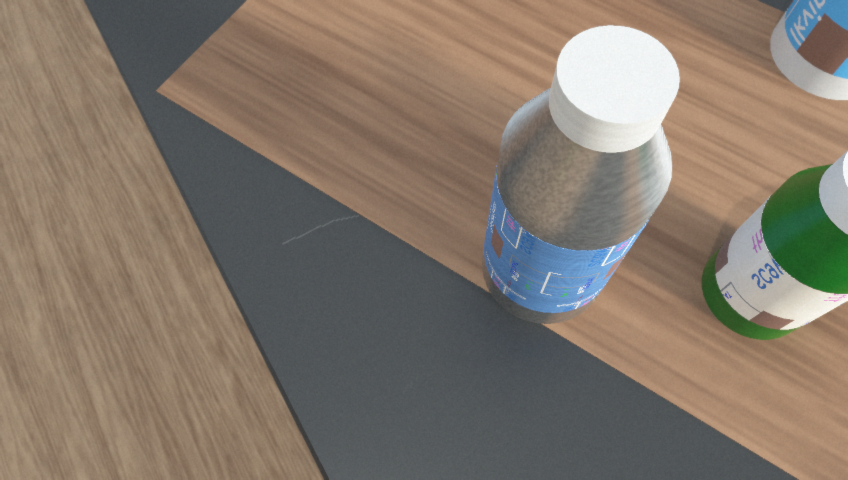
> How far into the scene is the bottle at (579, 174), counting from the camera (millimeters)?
It's 175 mm away.
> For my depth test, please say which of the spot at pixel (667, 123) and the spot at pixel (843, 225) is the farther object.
The spot at pixel (667, 123) is farther.
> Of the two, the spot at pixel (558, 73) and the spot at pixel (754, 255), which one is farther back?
The spot at pixel (754, 255), it's more distant.
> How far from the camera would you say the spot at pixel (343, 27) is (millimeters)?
Close to 333 mm.
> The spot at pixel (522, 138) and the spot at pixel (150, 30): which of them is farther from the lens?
The spot at pixel (150, 30), by depth.
